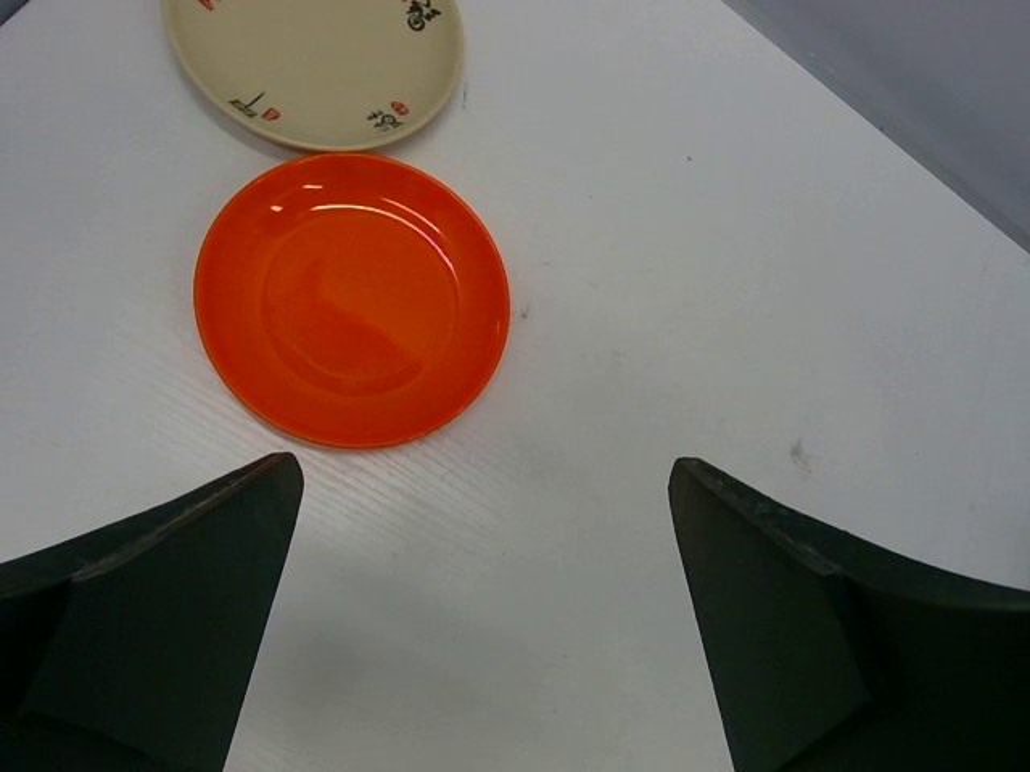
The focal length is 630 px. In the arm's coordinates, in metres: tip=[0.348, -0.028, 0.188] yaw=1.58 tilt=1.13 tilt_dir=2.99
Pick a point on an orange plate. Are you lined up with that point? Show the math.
Orange plate: pixel (351, 301)
Going straight down, the gripper lands at: (386, 504)
Offset right in the picture ≈ -0.023 m
Offset up in the picture ≈ 0.101 m
Picture right, in the arm's axes = (cos(yaw), sin(yaw)) = (cos(1.58), sin(1.58)) = (-0.009, 1.000)
Picture up, in the arm's axes = (-sin(yaw), cos(yaw)) = (-1.000, -0.009)
Move = offset right * picture right + offset up * picture up = -0.023 * (-0.009, 1.000) + 0.101 * (-1.000, -0.009) = (-0.101, -0.024) m
New position = tip + move = (0.348, -0.028) + (-0.101, -0.024) = (0.247, -0.052) m
Length of the move = sqrt((-0.101)^2 + (-0.024)^2) = 0.104 m
Lined up (within 0.02 m)? 0.104 >= 0.02, so no
